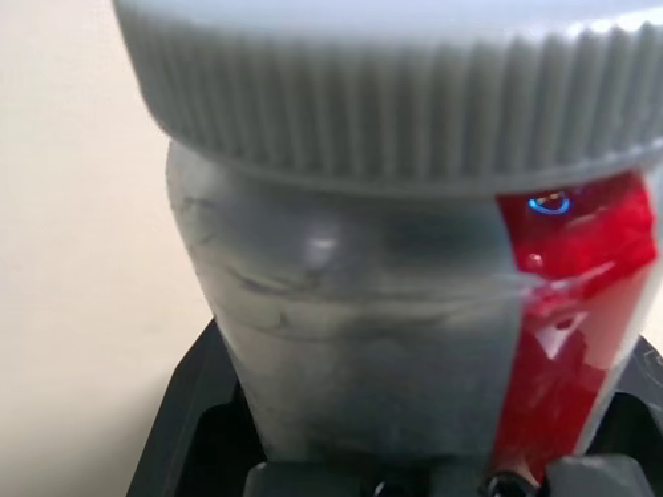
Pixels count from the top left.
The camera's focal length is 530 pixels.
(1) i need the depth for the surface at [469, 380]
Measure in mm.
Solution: 61
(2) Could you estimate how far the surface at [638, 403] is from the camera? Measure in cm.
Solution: 7.4
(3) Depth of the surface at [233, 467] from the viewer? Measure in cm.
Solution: 8.4
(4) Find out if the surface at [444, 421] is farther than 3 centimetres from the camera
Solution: yes
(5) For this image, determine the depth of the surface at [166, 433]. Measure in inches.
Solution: 3.1
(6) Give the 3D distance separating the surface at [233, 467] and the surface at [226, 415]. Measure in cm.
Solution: 0.9
